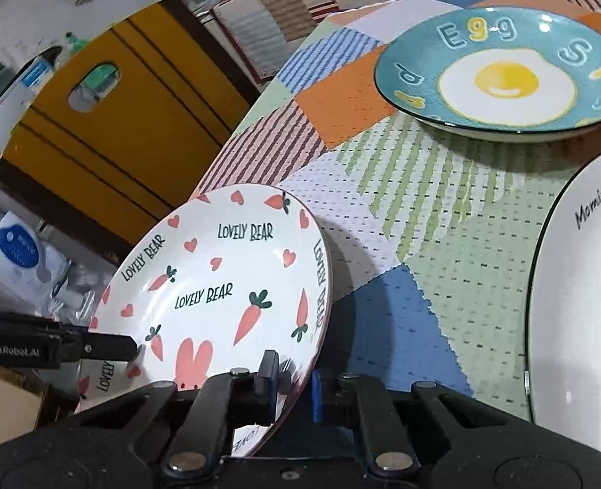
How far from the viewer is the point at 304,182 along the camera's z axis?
0.28 metres

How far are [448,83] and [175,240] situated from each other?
254mm

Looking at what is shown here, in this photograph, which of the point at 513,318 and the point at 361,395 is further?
the point at 513,318

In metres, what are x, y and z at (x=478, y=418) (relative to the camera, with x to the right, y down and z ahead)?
(0.043, 0.040, 0.069)

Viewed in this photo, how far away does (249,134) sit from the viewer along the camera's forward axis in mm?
366

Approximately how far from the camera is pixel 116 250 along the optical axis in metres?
0.46

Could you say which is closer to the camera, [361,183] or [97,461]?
[97,461]

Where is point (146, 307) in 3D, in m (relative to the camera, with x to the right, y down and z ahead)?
(-0.118, 0.046, 0.248)

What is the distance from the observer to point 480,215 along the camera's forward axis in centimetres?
18.4

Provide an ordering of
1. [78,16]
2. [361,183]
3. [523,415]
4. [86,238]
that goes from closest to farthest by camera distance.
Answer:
[523,415]
[361,183]
[86,238]
[78,16]

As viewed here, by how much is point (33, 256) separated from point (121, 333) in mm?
1316

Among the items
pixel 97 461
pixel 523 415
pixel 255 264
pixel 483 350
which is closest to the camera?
pixel 97 461

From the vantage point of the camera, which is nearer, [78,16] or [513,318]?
[513,318]

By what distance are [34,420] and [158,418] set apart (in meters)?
1.16

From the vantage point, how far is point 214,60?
0.54 meters

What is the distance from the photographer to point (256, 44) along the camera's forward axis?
139.6cm

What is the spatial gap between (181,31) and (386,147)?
0.45 meters

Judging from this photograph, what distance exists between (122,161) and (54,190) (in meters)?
0.12

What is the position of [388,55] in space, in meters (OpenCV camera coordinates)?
(0.076, -0.164, 0.267)

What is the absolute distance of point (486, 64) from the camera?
24.1 cm

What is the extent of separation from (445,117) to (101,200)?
0.45 m

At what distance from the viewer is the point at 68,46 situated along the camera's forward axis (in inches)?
63.26

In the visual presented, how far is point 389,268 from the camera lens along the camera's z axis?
195mm
